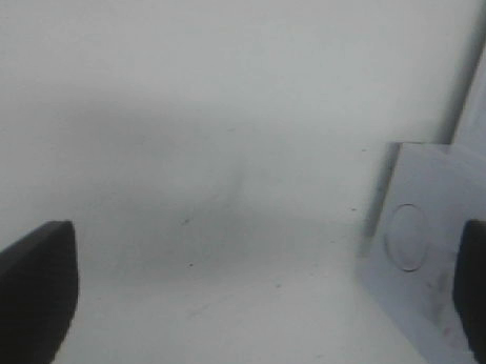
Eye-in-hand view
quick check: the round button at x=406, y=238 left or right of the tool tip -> right
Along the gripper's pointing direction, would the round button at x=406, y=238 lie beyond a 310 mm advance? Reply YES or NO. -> NO.
